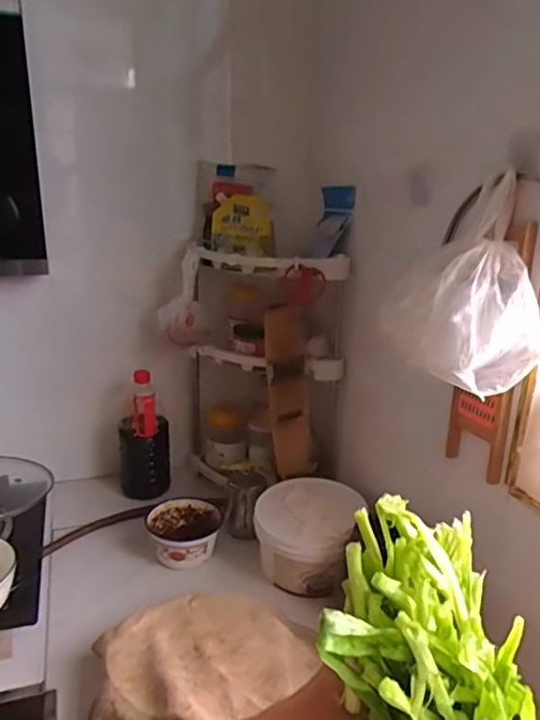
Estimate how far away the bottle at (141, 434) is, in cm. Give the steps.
Opposite edges: (141, 368), (146, 500)
Actual size ≈ 29.4 cm
Size in pixels = sqrt((146 - 141)^2 + (500 - 368)^2) = 132 px
Focal length ≈ 570 px
Distance from the camera = focal length * actual size / size in pixels = 570 * 29.4 / 132 = 127.0 cm
